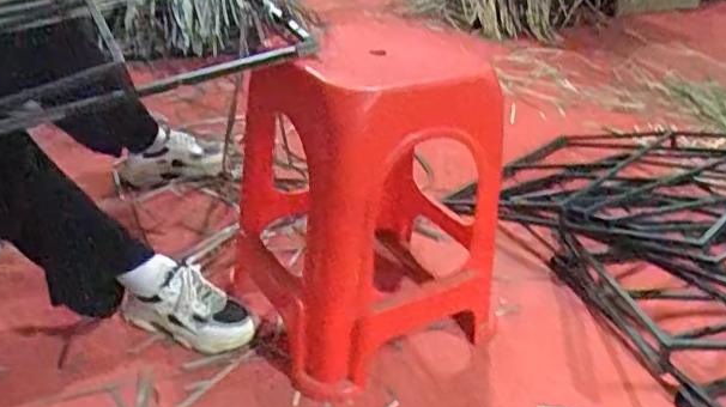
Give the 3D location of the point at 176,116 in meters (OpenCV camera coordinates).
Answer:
(-0.505, -0.236, 1.849)

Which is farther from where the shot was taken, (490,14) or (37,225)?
(490,14)

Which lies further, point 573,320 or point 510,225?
point 510,225

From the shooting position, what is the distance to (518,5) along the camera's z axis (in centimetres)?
276.2

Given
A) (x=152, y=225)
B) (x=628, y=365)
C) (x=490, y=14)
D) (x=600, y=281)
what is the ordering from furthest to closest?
(x=490, y=14) → (x=152, y=225) → (x=600, y=281) → (x=628, y=365)

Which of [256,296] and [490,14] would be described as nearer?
[256,296]

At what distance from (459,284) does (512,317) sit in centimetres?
19.4

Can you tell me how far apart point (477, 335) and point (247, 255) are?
0.471 m

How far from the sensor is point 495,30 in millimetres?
2827

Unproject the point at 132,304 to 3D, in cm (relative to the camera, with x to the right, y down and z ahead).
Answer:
(-38.7, 17.0, 114.0)

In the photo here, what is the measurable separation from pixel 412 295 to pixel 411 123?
0.901 ft

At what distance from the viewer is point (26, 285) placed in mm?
1232

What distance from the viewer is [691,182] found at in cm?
162.1

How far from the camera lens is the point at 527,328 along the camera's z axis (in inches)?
48.20

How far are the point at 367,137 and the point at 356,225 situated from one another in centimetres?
13.5

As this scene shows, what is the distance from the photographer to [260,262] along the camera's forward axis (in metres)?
1.314

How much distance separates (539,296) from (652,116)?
4.095ft

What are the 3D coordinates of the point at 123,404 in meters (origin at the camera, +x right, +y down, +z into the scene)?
(-0.366, 0.307, 1.039)

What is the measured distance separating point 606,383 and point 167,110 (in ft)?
4.282

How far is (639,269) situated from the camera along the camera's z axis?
1.400m

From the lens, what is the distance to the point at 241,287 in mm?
1337

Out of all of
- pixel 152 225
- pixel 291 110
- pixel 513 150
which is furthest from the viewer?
pixel 513 150

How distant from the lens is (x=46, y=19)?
1.202 meters
